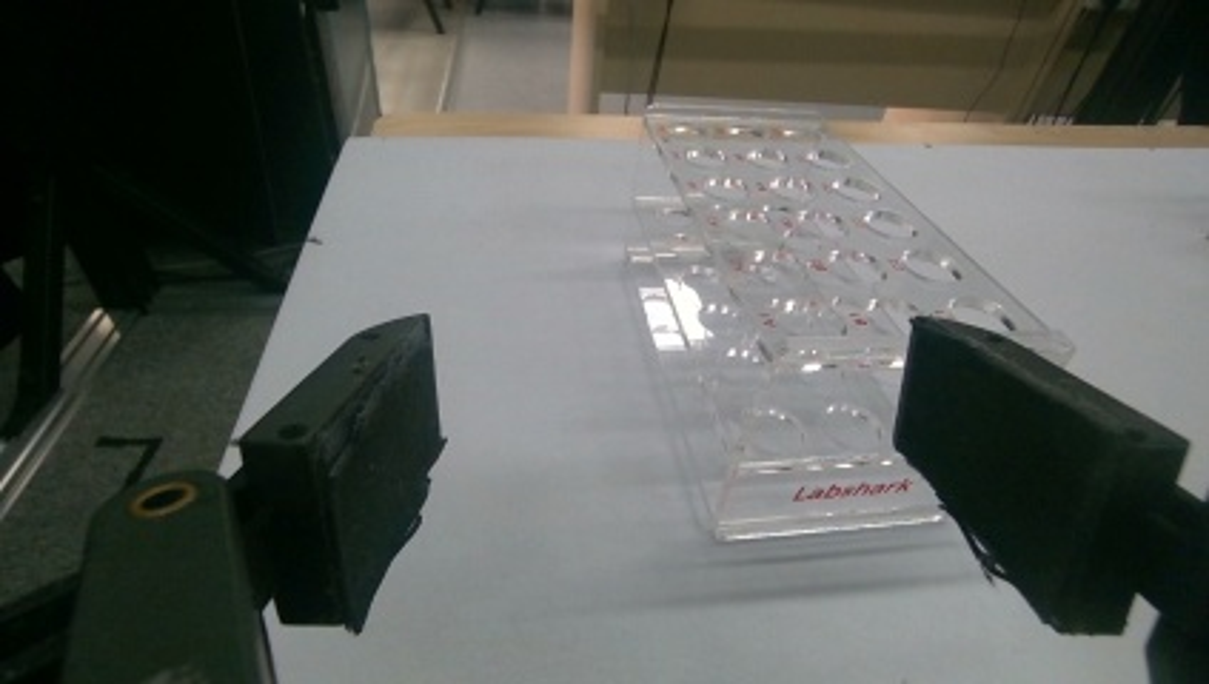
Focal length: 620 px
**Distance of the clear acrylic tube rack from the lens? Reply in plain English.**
The camera is 6.7 in from the clear acrylic tube rack.

